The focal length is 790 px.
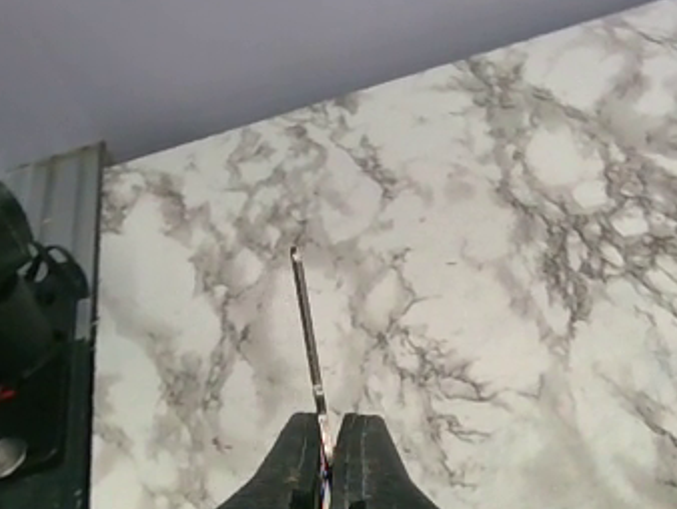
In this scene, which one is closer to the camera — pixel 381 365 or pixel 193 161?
pixel 381 365

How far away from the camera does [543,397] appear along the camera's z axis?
410mm

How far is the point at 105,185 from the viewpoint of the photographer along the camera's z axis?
706 mm

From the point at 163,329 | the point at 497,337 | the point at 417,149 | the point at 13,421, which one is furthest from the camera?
the point at 417,149

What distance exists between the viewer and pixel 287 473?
4.19 inches

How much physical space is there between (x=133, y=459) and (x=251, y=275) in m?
0.160

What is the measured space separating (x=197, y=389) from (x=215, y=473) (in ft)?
0.225

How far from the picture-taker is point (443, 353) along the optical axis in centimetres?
45.3

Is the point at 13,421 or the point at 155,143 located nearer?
the point at 13,421

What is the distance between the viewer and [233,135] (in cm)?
72.2

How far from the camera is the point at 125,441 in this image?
1.500 feet

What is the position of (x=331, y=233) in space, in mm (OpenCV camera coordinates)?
(-5, -14, 571)

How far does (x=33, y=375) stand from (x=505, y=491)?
312mm

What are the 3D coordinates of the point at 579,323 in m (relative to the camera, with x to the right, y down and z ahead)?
(0.139, 0.040, 0.445)

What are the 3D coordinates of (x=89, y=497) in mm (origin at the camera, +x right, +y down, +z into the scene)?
(-138, 135, 432)

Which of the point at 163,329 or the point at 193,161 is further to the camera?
the point at 193,161

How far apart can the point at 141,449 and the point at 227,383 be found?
63 mm

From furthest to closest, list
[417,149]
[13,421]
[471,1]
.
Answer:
1. [471,1]
2. [417,149]
3. [13,421]

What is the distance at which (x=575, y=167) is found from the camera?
56.7cm

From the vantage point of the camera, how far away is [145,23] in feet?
2.327

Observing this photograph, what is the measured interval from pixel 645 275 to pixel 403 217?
0.175 metres

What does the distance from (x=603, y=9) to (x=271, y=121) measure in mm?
340

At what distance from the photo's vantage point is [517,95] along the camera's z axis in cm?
66.5
